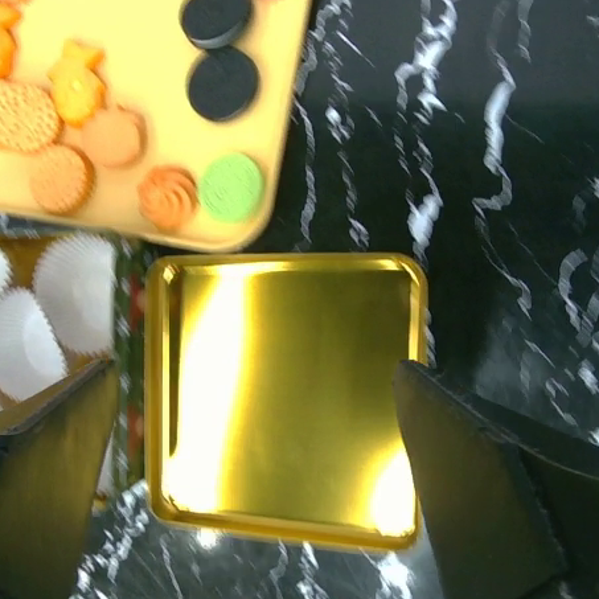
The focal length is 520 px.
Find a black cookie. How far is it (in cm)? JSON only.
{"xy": [225, 76], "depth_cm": 32.2}
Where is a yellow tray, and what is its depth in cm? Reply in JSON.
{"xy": [273, 352], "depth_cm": 33.0}
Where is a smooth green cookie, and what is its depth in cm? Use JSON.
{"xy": [232, 184], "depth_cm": 32.5}
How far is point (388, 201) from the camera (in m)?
0.310
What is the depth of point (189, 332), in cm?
34.5
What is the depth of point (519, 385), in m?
0.292
